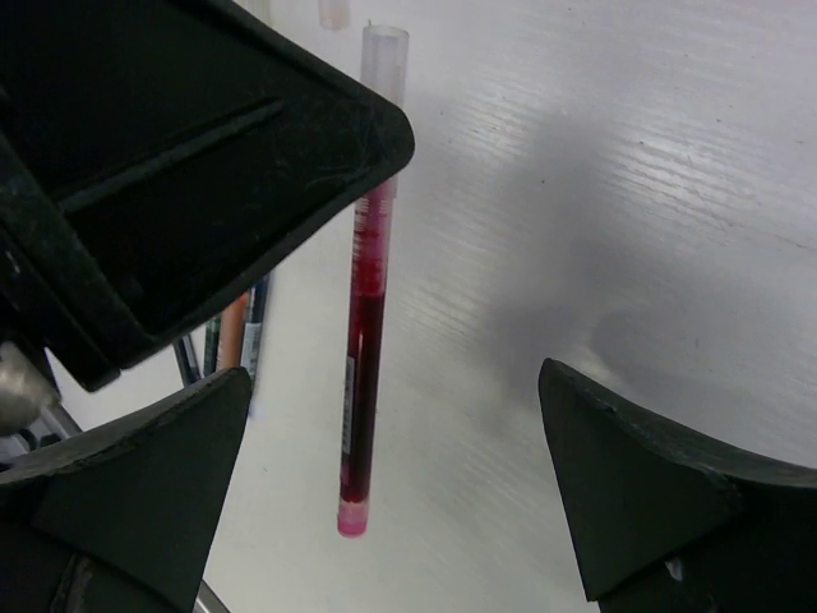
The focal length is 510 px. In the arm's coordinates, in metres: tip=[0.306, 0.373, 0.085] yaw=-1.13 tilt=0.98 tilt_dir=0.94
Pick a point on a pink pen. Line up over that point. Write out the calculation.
Pink pen: at (384, 44)
Where the gripper would land: (393, 375)
Error right in the image ≈ 0.002 m
Error up in the image ≈ 0.093 m
Image right, in the arm's axes = (cos(yaw), sin(yaw)) = (cos(-1.13), sin(-1.13)) = (0.427, -0.904)
Image up, in the arm's axes = (-sin(yaw), cos(yaw)) = (0.904, 0.427)
Move = error right × image right + error up × image up = 0.002 × (0.427, -0.904) + 0.093 × (0.904, 0.427) = (0.085, 0.038) m
New position = tip + move = (0.306, 0.373) + (0.085, 0.038) = (0.391, 0.411) m
Length of the move = √(0.085² + 0.038²) = 0.093 m
Lined up to begin with (within 0.02 m)? 0.093 ≥ 0.02, so no
